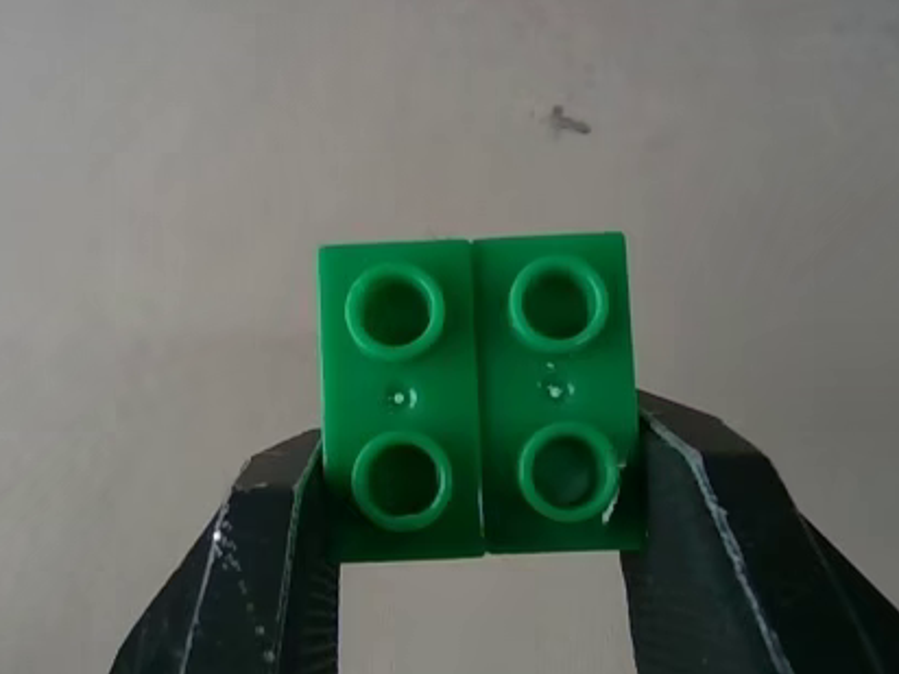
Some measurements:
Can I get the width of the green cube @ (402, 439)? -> 1.6 cm
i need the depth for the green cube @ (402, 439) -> 8.6 cm
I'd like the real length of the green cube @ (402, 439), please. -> 3.2 cm
